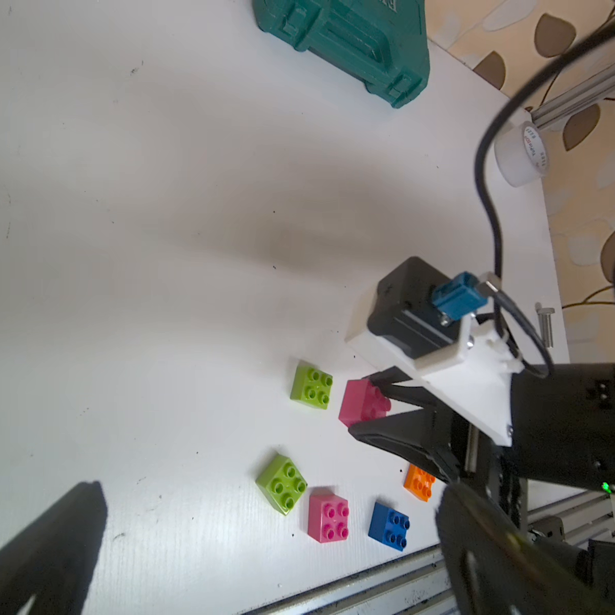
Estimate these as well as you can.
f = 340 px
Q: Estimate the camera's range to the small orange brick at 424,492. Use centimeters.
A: 38.4 centimeters.
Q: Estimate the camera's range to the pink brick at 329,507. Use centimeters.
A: 30.9 centimeters.
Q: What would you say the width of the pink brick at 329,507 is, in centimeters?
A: 3.7 centimeters.
